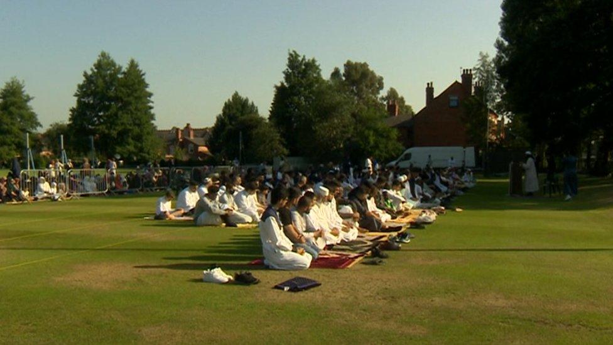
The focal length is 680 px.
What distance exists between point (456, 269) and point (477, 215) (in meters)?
11.6

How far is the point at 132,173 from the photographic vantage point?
1553 inches

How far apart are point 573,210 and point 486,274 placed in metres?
15.1

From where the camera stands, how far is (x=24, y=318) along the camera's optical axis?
8359 mm

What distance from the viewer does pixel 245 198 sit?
20.9 meters

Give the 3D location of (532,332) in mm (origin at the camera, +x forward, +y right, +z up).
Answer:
(7586, 2508, -1774)

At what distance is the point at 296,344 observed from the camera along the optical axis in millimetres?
7207

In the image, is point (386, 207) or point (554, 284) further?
point (386, 207)

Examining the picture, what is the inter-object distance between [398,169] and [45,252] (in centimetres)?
2738

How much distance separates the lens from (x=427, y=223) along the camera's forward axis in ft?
63.7

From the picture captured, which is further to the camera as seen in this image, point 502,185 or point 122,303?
point 502,185

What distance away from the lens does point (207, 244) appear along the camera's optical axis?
15438 mm

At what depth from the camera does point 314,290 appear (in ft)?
32.6

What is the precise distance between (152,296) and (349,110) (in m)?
53.9

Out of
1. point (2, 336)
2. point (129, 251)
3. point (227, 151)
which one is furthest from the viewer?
point (227, 151)

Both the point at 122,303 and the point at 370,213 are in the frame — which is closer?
the point at 122,303

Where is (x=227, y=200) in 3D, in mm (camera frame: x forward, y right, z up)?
(20641, -2376, -833)

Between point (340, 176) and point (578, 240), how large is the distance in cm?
1137

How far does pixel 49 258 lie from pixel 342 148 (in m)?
49.8

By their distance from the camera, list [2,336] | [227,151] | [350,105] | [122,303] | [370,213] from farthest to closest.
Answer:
[227,151]
[350,105]
[370,213]
[122,303]
[2,336]

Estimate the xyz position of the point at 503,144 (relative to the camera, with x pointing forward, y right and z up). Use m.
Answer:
(72.75, 20.92, 3.00)

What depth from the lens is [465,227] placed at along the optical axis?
61.6 feet

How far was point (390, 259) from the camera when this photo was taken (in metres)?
12.9
